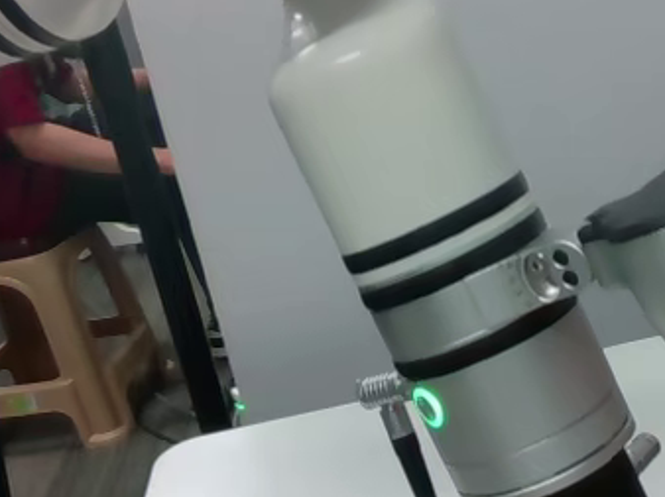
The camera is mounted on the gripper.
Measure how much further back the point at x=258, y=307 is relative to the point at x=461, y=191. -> 53.2 cm
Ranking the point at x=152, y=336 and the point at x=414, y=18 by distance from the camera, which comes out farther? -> the point at x=152, y=336
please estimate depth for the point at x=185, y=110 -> 82.9 cm
